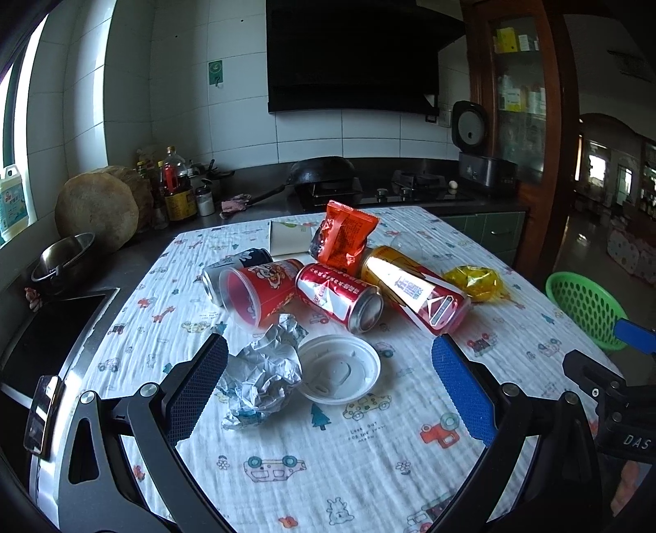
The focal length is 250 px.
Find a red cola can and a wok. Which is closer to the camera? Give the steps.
Red cola can: at (354, 302), depth ≈ 27.9 cm
Wok: at (317, 169), depth ≈ 93.0 cm
Compare the depths: 27.9 < 93.0
Closer: red cola can
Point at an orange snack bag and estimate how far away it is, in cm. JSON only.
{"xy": [340, 239], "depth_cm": 35.7}
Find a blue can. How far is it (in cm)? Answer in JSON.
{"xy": [256, 256], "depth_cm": 38.4}
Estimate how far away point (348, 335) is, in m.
0.291
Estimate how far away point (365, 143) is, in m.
1.199
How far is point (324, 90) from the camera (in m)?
0.972
